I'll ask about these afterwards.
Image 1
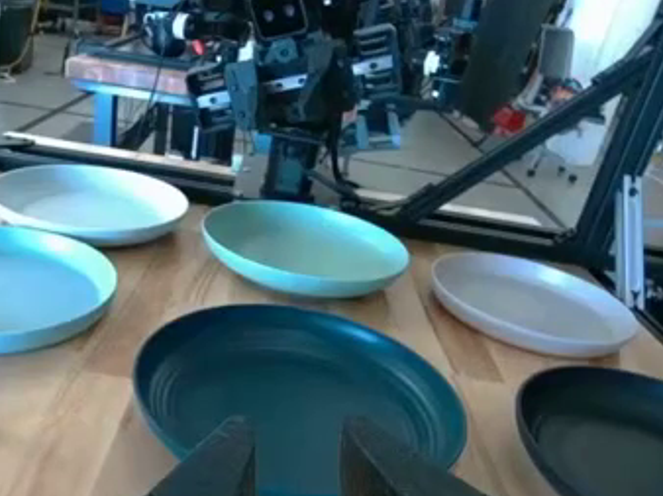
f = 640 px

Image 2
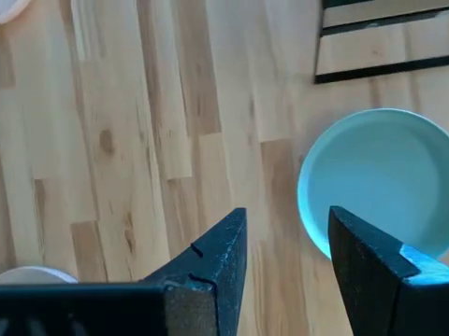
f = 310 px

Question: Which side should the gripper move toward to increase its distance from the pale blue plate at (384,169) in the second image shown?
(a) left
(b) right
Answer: (a) left

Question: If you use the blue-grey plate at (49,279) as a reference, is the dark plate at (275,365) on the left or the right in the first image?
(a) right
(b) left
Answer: (a) right

